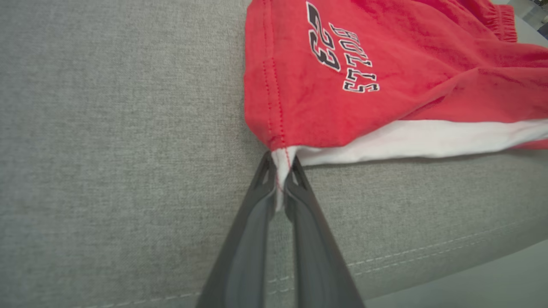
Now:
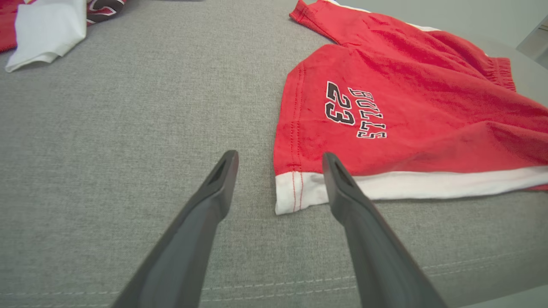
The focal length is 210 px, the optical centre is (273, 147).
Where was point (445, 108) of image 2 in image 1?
[442, 58]
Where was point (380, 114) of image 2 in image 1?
[369, 61]
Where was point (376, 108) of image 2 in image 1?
[363, 53]
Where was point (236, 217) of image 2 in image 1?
[162, 207]
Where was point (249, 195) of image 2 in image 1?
[182, 173]
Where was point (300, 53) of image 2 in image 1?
out of view
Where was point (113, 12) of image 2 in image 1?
out of view
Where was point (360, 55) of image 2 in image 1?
out of view
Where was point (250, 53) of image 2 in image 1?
out of view
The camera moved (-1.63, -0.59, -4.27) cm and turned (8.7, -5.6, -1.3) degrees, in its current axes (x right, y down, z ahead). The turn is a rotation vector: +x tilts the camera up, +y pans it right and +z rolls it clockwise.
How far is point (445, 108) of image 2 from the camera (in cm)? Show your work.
Match in image 1: (442, 58)
Lens distortion: too large to triangulate
Estimated depth ≈ 19.9 cm
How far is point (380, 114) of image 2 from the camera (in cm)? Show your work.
Match in image 1: (369, 61)
Lens distortion: small
Corrected for the turn = (369, 61) rotated by (-8.7, 5.6, 1.3) degrees = (391, 95)
Shift in y = 95 − 114 = -19 px
Pixels from centre = 95 − 147 = -52 px
Depth = (focal length × move down − pixels from centre × move ahead) / shift = (210 × (-0.59) − (-52) × (-4.27)) / (-19) = (-123.9 − 222.04) / (-19) = -345.94 / (-19) = 18.2 cm
